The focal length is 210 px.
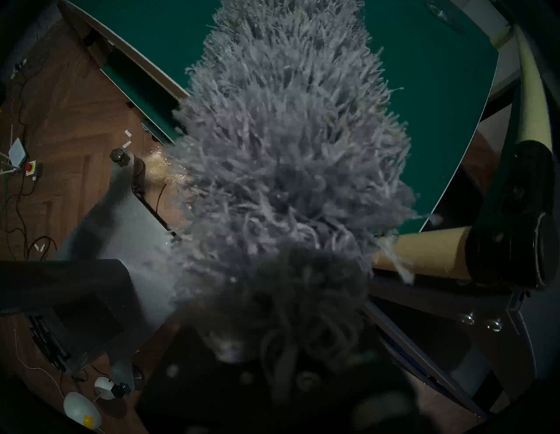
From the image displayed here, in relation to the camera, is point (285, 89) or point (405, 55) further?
point (405, 55)

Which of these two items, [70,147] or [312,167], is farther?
[70,147]

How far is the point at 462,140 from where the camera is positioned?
0.206 meters

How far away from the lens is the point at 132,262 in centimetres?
76.3

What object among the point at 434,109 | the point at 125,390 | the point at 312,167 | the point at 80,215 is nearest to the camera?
the point at 312,167

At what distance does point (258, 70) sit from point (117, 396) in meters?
1.122

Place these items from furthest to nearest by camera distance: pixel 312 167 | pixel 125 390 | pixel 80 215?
pixel 80 215 → pixel 125 390 → pixel 312 167

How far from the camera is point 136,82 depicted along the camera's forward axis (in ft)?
1.617

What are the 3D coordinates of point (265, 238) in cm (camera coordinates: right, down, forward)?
(-0.4, 0.7, 7.0)

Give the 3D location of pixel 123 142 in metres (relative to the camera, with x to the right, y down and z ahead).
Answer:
(-0.722, -0.349, 0.911)

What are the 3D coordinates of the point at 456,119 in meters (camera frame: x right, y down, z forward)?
(0.208, -0.112, 0.210)

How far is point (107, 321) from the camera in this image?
65.6 cm

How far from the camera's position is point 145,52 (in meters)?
0.174

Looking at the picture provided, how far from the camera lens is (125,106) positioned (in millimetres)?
938

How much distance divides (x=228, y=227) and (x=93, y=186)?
115.2 cm

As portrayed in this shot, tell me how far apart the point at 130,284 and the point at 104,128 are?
76.7 centimetres

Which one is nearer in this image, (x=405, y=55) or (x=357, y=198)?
(x=357, y=198)

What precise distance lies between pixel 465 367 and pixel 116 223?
3.907ft

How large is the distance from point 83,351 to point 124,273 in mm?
316

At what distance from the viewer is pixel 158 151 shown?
3.046ft

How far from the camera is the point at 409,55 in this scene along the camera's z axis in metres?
0.216

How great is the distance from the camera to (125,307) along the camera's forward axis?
0.730 meters

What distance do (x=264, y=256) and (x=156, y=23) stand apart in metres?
0.276
